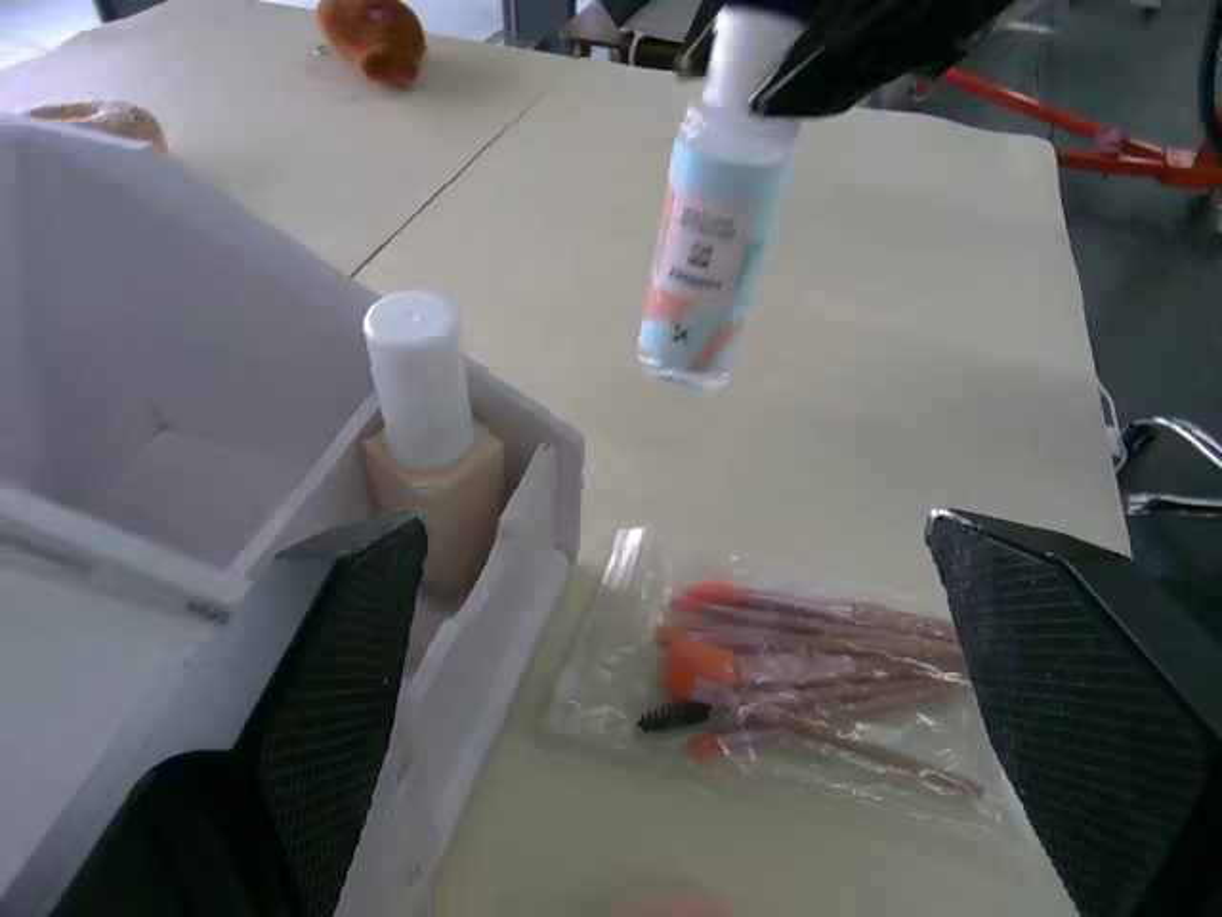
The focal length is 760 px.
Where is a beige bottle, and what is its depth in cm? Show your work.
Pixel: (434, 459)
Edge pixels: (365, 440), (499, 440)
Size in the image = 499 - 365 = 134 px
True size ≈ 3.8 cm
Distance = focal length · true size / size in the image = 760 · 3.8 / 134 = 21.6 cm
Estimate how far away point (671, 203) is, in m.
0.212
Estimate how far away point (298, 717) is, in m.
0.064
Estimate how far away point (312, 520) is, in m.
0.200
